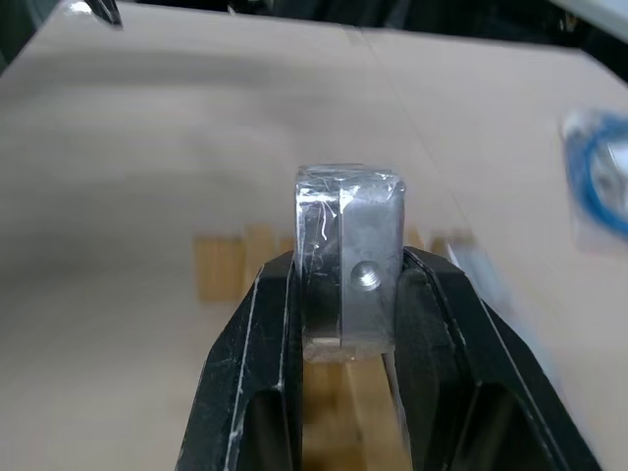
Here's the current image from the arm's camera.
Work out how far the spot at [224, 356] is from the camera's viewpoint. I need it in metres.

0.063 m

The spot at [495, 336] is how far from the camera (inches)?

2.5 in

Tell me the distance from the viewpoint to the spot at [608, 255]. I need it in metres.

0.317 m

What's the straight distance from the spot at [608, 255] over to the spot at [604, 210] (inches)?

1.5 in

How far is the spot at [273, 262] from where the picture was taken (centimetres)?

9.1 cm

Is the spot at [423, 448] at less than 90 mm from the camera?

Yes

